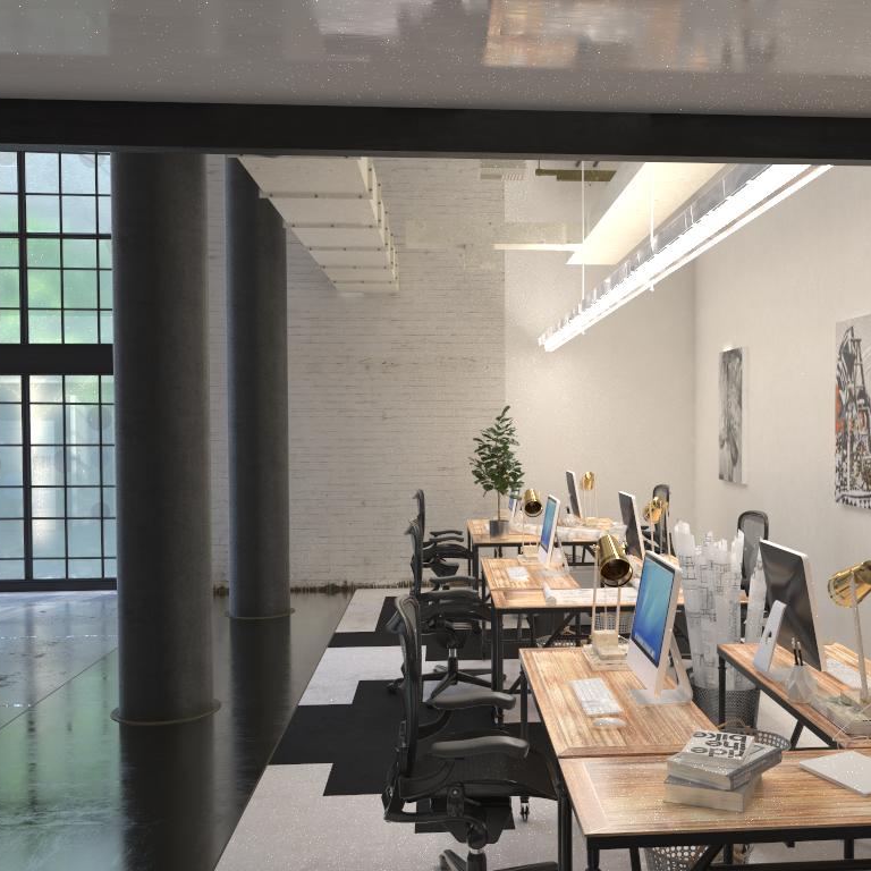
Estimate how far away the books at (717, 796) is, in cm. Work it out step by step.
Edge pixels: (664, 792), (753, 792)
Physical span ~ 23.1 cm
Span in pixels = 753 - 664 = 89 px
Focal length ~ 1010 px
Distance = focal length * physical span / span in pixels = 1010 * 23.1 / 89 = 262.1 cm
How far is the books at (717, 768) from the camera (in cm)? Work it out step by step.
Edge pixels: (667, 773), (781, 758)
Physical span ~ 29.7 cm
Span in pixels = sqrt((781 - 667)**2 + (773 - 758)**2) = 115 px
Distance = focal length * physical span / span in pixels = 1010 * 29.7 / 115 = 260.8 cm
